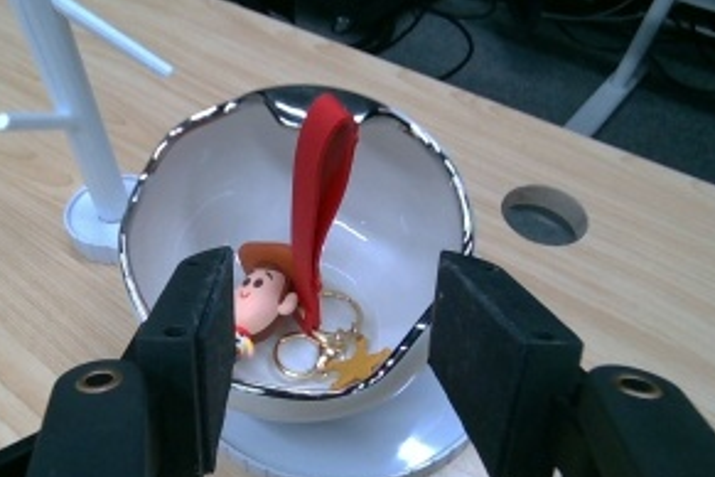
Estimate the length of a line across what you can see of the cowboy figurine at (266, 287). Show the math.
Real span ≈ 4.0 cm
Edge pixels: (266, 244), (266, 335)
Span in pixels = 335 - 244 = 91 px
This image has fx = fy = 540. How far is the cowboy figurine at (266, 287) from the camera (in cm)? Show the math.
Distance = focal length × real span / span in pixels = 540 × 4.0 / 91 = 23.7 cm
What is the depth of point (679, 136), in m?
1.352
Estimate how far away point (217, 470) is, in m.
0.235
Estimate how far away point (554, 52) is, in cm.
159.7
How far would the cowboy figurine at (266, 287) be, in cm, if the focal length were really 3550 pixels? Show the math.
Distance = focal length × real span / span in pixels = 3550 × 4.0 / 91 = 156.0 cm
